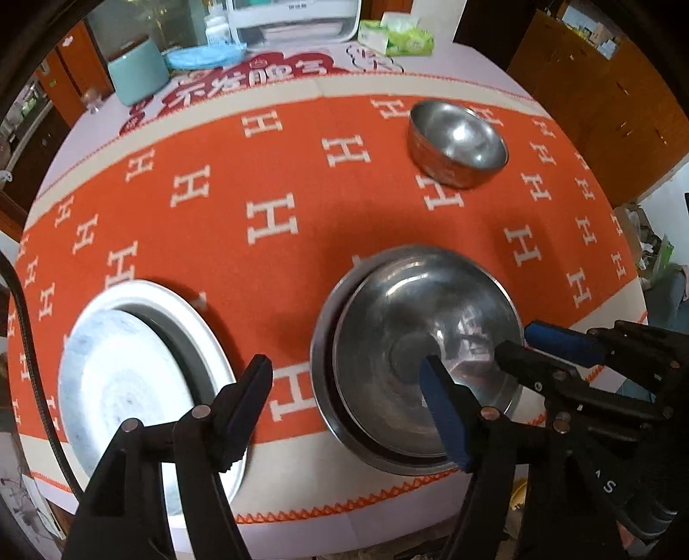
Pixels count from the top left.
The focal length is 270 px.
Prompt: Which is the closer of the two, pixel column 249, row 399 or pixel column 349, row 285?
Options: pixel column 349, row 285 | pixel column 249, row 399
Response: pixel column 249, row 399

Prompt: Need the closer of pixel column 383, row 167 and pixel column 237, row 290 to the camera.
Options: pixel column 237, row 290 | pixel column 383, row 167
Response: pixel column 237, row 290

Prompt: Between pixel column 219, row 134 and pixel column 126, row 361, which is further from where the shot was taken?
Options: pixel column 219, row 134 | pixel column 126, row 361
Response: pixel column 219, row 134

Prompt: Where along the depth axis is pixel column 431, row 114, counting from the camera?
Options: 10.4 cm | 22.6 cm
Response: 22.6 cm

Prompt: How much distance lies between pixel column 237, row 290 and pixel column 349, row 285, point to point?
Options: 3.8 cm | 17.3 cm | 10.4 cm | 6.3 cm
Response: 10.4 cm

